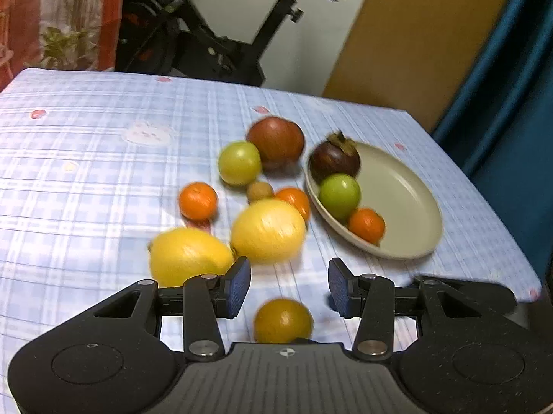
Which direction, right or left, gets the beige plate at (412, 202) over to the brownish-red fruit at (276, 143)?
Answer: left
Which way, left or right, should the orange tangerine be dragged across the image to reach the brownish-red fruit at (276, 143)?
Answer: left
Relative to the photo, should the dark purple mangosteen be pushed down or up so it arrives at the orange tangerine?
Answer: down
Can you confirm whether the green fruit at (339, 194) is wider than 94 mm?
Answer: no
